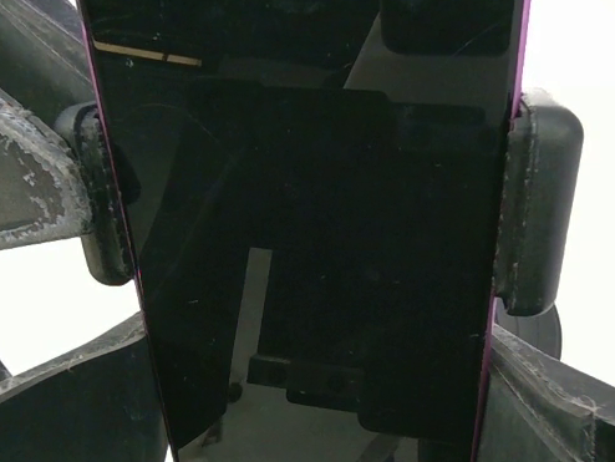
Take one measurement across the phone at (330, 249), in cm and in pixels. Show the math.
Real size ≈ 6.9 cm
Opposite edges: (132, 249), (496, 249)
Size in pixels = 496 - 132 = 364 px
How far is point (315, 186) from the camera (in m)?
0.095
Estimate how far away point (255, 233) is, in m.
0.101
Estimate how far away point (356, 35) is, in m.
0.084
